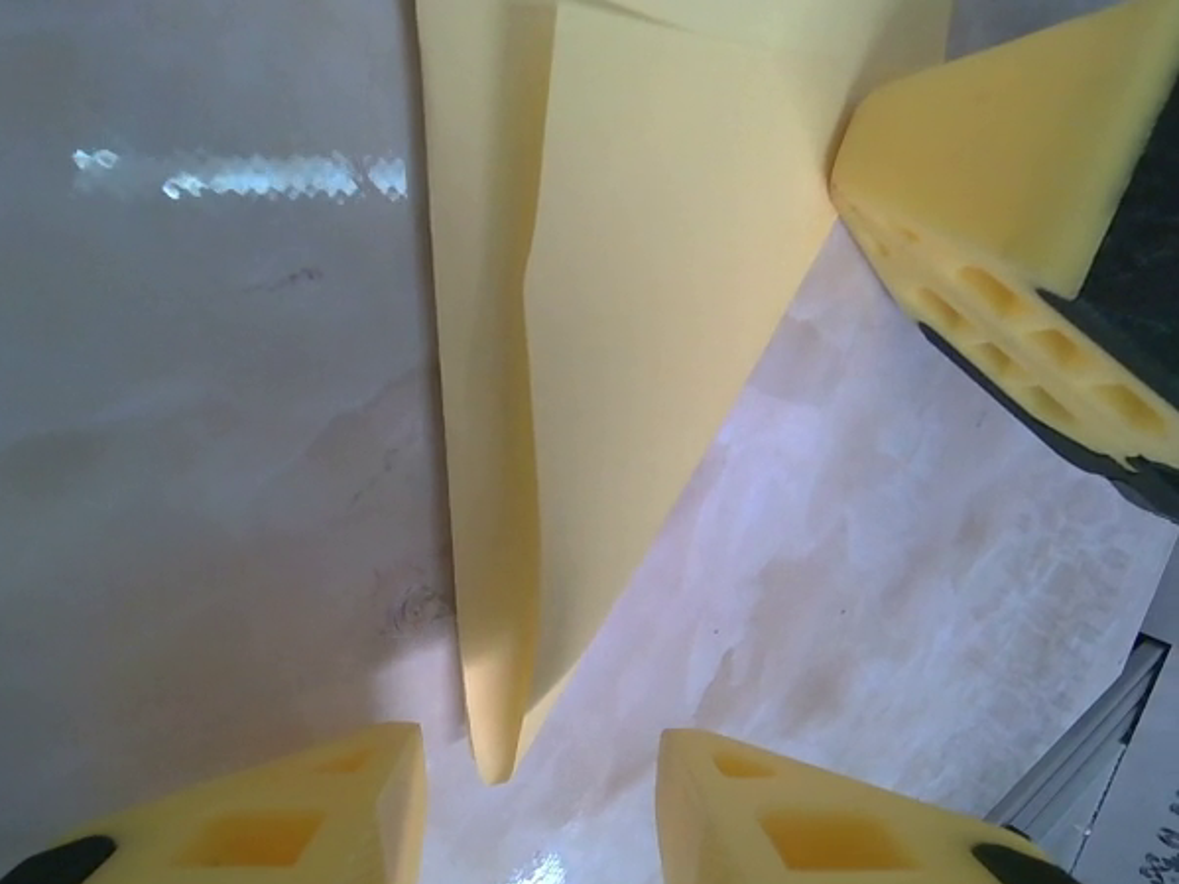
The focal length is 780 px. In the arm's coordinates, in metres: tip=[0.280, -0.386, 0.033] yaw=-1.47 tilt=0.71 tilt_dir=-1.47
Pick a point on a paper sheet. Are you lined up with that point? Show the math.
Paper sheet: at (634, 215)
Spot straight below the gripper: (467, 694)
Gap right in the picture ≈ 0.028 m
Gap up in the picture ≈ 0.059 m
Picture right, in the arm's axes = (cos(yaw), sin(yaw)) = (cos(-1.47), sin(-1.47)) = (0.101, -0.995)
Picture up, in the arm's axes = (-sin(yaw), cos(yaw)) = (0.995, 0.101)
Move = gap right * picture right + gap up * picture up = 0.028 * (0.101, -0.995) + 0.059 * (0.995, 0.101) = (0.062, -0.022) m
Target = tip + move = (0.280, -0.386) + (0.062, -0.022) = (0.342, -0.408) m
Length of the move = sqrt(0.062^2 + (-0.022)^2) = 0.066 m
Lined up (within 0.02 m)? 0.066 >= 0.02, so no
